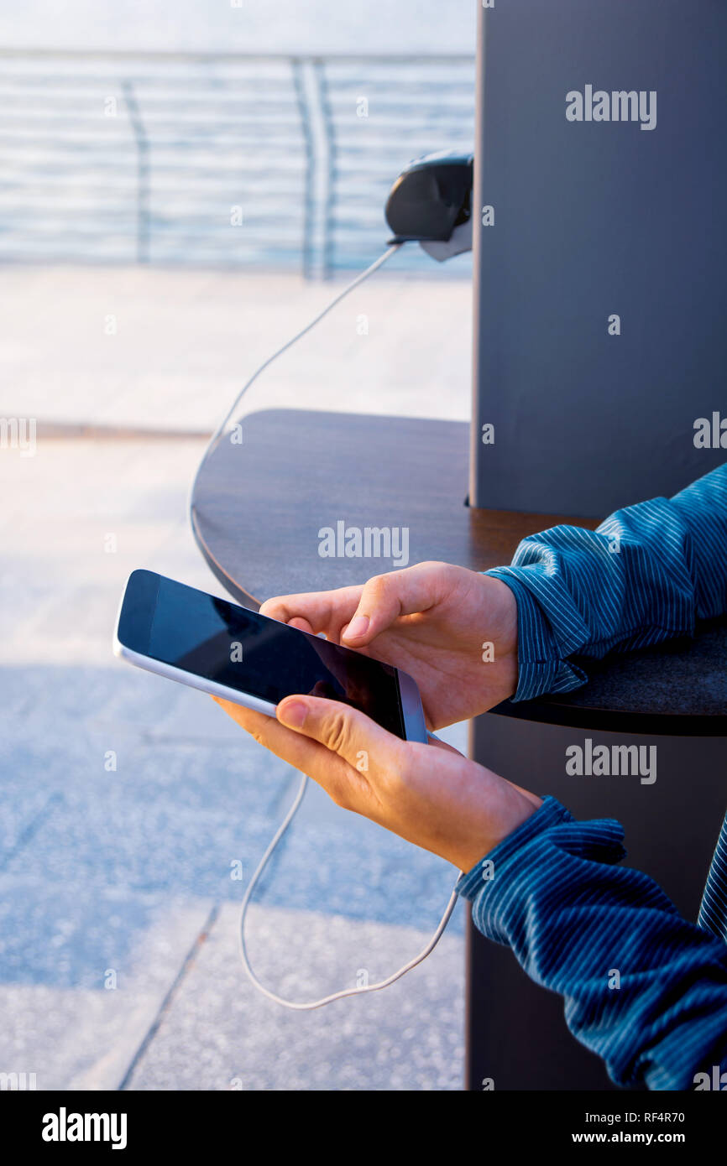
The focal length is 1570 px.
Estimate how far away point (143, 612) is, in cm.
73.6
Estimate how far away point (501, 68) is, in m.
0.829
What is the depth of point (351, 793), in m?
0.724
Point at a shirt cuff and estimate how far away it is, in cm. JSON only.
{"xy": [532, 863], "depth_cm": 65.5}
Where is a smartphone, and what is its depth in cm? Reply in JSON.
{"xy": [253, 654], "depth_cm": 74.2}
